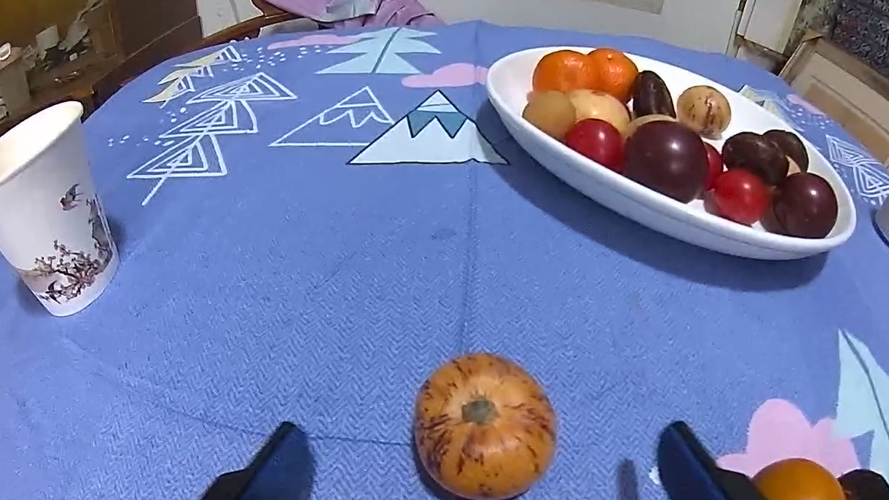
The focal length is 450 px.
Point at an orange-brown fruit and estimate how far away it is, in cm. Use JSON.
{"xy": [486, 422], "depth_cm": 10.9}
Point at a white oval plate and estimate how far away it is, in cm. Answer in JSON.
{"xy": [510, 79], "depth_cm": 27.0}
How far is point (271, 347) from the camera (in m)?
0.151
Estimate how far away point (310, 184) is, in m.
0.219
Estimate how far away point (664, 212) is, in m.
0.172
